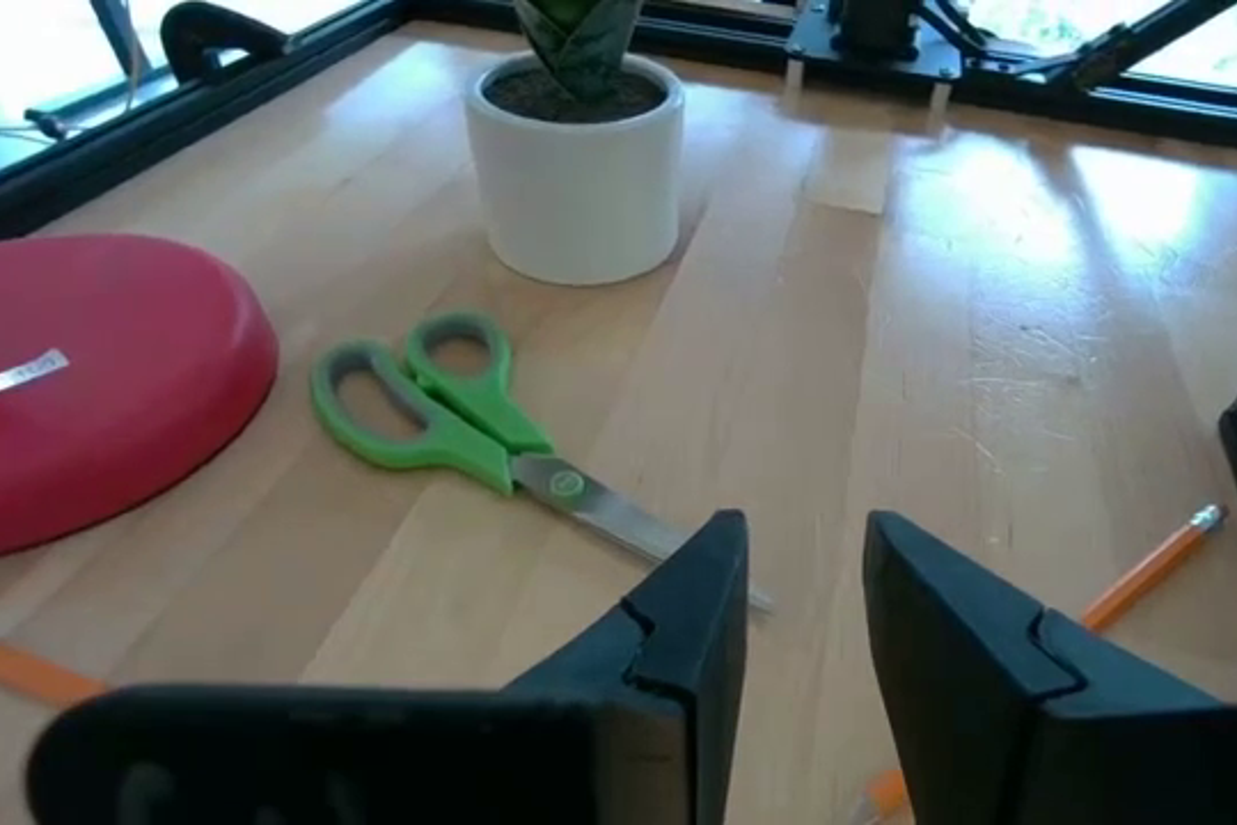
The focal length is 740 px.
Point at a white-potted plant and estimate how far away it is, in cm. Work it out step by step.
Pixel: (573, 104)
Opposite edges: (470, 142), (679, 142)
Apparent size = 679 − 470 = 209 px
Real size ≈ 8.9 cm
Distance = focal length × real size / apparent size = 740 × 8.9 / 209 = 31.5 cm
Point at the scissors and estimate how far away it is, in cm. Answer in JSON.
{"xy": [482, 438], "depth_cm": 25.9}
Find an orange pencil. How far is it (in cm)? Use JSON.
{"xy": [1139, 580], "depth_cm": 24.5}
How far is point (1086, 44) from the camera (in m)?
0.526
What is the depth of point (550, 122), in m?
0.294
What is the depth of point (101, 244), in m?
0.294
